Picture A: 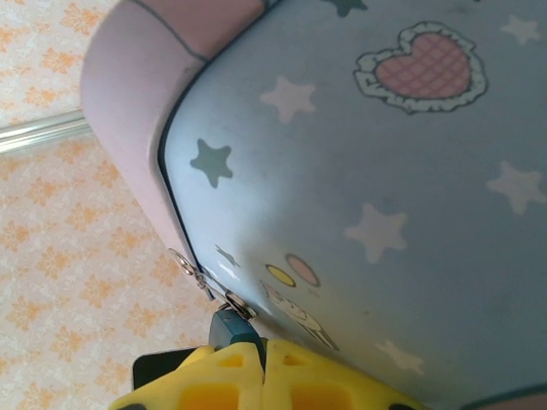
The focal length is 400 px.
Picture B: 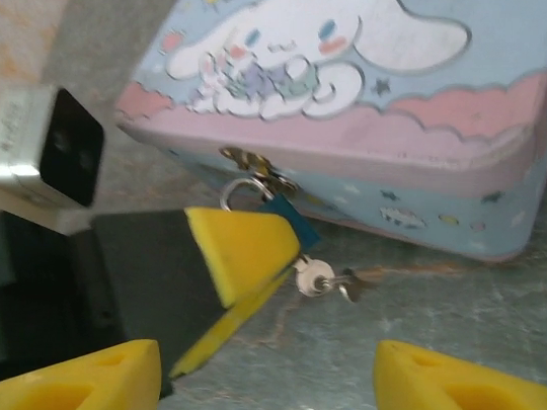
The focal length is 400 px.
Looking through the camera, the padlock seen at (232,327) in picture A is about 103 mm away.
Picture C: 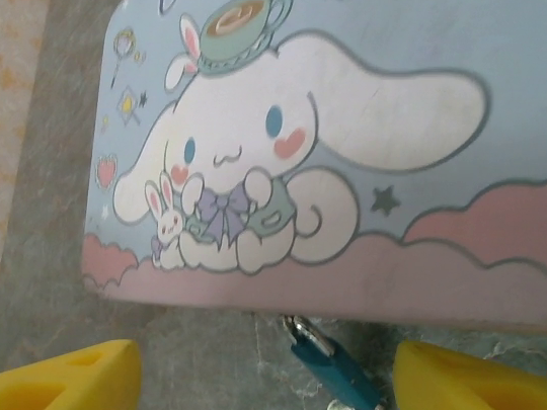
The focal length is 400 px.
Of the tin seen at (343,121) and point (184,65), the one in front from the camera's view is the tin seen at (343,121).
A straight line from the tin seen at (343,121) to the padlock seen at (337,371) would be 82 mm long.
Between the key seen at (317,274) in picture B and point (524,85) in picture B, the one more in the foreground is point (524,85) in picture B.
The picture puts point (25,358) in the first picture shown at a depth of 628 mm.
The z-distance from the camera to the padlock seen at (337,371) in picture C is 126 mm.
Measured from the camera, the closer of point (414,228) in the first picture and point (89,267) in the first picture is point (414,228) in the first picture.
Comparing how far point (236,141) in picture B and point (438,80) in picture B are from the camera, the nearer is point (438,80) in picture B.
